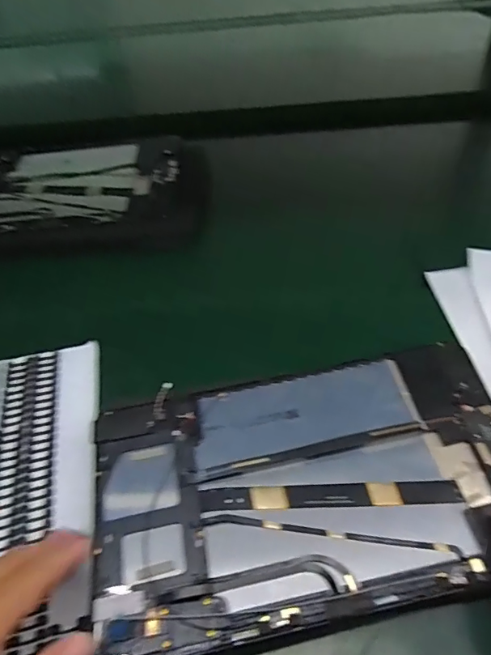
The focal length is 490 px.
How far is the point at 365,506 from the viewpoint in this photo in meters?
0.249

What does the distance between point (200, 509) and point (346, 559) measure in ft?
0.274

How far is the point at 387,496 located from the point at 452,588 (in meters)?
0.054

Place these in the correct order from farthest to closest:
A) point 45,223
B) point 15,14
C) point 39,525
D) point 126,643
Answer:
1. point 15,14
2. point 45,223
3. point 39,525
4. point 126,643

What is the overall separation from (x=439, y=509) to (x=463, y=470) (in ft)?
0.089

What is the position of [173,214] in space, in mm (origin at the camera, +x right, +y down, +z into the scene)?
(-66, -99, 480)

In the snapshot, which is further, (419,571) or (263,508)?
(263,508)

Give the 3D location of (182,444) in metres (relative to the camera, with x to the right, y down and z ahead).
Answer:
(-0.038, 0.074, 0.290)

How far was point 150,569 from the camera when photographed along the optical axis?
0.239m

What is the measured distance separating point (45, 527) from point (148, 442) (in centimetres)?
8.1

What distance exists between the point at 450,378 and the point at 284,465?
0.117 meters

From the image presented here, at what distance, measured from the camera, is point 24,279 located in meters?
0.447

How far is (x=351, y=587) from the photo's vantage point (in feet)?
0.721

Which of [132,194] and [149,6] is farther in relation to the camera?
[149,6]

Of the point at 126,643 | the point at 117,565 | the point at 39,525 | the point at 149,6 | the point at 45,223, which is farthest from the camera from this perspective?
the point at 149,6

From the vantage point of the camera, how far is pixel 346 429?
0.284 m

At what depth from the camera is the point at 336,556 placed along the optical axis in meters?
0.231

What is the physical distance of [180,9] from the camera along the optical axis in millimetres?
1397

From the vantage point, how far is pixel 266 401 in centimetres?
30.6

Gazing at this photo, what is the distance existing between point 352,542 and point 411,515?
35 mm

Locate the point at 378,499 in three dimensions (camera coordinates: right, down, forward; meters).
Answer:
(0.073, 0.095, 0.249)

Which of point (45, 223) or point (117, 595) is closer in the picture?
point (117, 595)

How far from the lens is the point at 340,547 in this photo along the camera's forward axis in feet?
0.769
